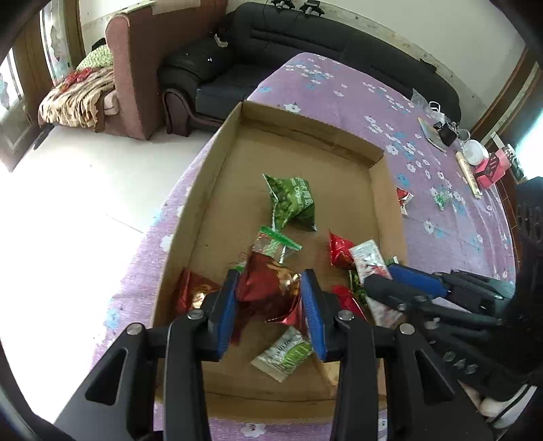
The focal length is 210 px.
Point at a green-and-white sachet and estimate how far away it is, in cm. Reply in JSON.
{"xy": [283, 355], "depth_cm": 13.1}
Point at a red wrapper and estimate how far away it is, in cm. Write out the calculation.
Position in the image: (339, 253)
Opposite edges: (341, 237), (342, 268)
Apparent size = √((342 - 341)² + (268 - 237)²) = 31 px
Physical size ≈ 2.8 cm
Distance = focal length × physical size / apparent size = 210 × 2.8 / 31 = 19.0 cm
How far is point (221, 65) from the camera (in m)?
0.932
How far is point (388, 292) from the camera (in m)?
0.116
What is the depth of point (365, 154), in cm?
25.0
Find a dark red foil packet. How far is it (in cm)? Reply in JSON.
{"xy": [268, 288], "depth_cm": 11.8}
